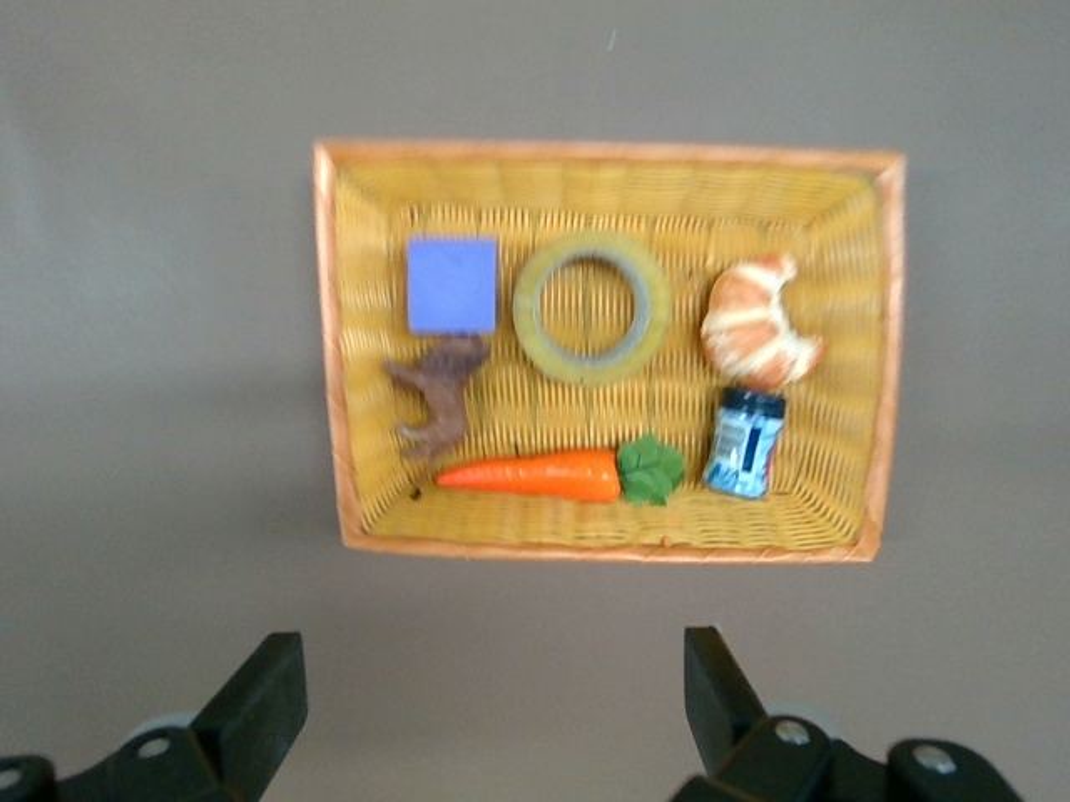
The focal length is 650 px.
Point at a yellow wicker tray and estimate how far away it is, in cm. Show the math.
Pixel: (708, 208)
Edge pixels: (325, 347), (898, 356)
Apparent size = sqrt((898 - 325)^2 + (356 - 347)^2) = 573 px
Physical size ≈ 39.7 cm
Distance from the camera = focal length * physical size / apparent size = 650 * 39.7 / 573 = 45.0 cm
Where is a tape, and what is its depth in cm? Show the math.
Pixel: (647, 283)
Edge pixels: (514, 309), (671, 309)
Apparent size = 671 - 514 = 157 px
Physical size ≈ 11.2 cm
Distance from the camera = focal length * physical size / apparent size = 650 * 11.2 / 157 = 46.4 cm
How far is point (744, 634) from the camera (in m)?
0.543
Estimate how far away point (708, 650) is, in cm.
13.4
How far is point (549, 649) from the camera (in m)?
0.546
